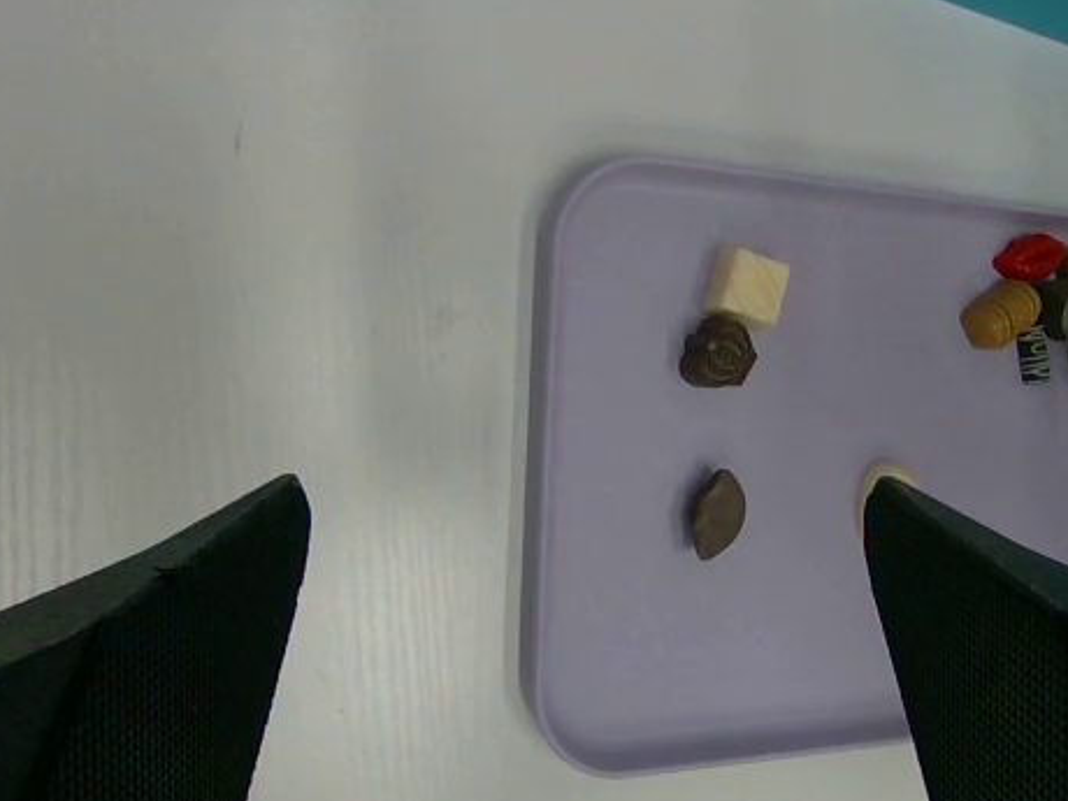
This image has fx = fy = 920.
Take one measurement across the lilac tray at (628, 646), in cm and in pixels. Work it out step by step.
Actual size ≈ 22.2 cm
Edge pixels: (853, 186), (853, 744)
Apparent size = 744 - 186 = 558 px
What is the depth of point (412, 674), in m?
0.308
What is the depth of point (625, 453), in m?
0.329
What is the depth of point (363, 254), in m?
0.298
